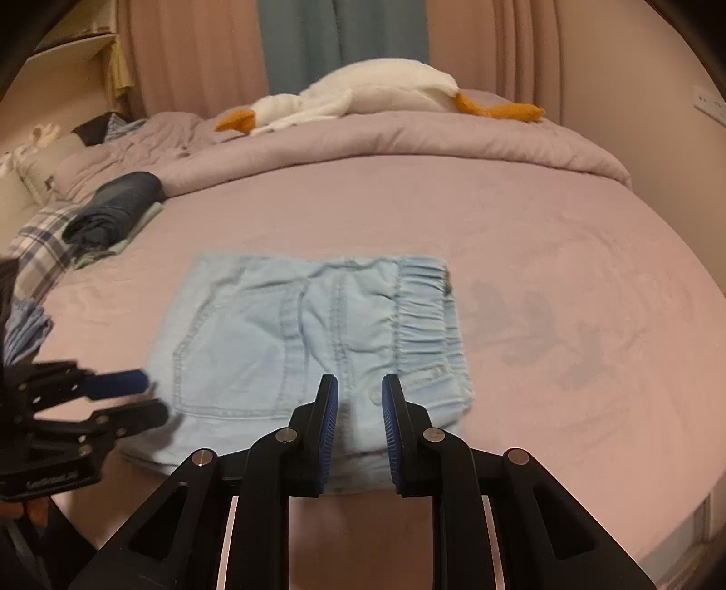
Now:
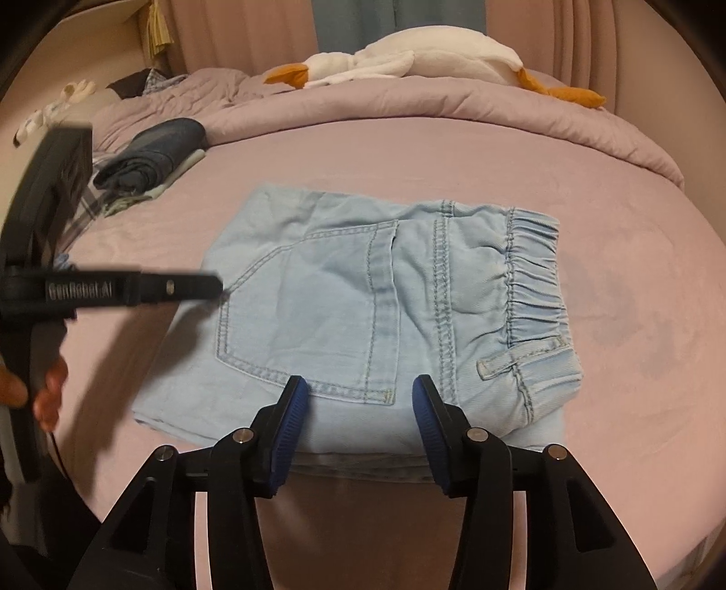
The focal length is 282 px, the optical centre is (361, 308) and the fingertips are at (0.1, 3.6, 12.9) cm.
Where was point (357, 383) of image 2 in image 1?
[272, 413]
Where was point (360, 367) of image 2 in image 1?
[275, 401]
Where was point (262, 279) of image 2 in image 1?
[204, 334]
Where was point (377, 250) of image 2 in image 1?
[287, 305]
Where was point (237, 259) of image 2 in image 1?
[186, 318]
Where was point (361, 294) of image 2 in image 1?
[276, 342]
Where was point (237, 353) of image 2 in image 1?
[187, 396]
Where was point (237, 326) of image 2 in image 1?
[190, 372]
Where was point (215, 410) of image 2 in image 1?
[174, 444]
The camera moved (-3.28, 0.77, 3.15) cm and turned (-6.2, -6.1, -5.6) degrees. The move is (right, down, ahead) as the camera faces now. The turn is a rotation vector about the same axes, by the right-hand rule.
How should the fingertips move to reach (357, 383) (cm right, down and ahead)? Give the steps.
Same point in image 1: (272, 413)
Lens distortion: too large to triangulate
Depth ≈ 11.6 cm
Right of the camera = (x − centre x) × depth / focal length = (357 − 361) × 11.6 / 282 = -0.2 cm
Down from the camera = (y − centre y) × depth / focal length = (383 − 308) × 11.6 / 282 = 3.1 cm
Offset = (right, down, depth) − fingertips = (-0.2, 3.1, 11.6) − (0.1, 3.6, 12.9) = (-0.3, -0.5, -1.3) cm
Between the fingers? yes
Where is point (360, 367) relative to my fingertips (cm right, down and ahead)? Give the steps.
Same point in image 1: (275, 401)
Lens distortion: too large to triangulate
Depth ≈ 11.9 cm
Right of the camera = (x − centre x) × depth / focal length = (360 − 361) × 11.9 / 282 = 0.0 cm
Down from the camera = (y − centre y) × depth / focal length = (367 − 308) × 11.9 / 282 = 2.5 cm
Offset = (right, down, depth) − fingertips = (0.0, 2.5, 11.9) − (0.1, 3.6, 12.9) = (-0.1, -1.1, -1.0) cm
Between the fingers? maybe
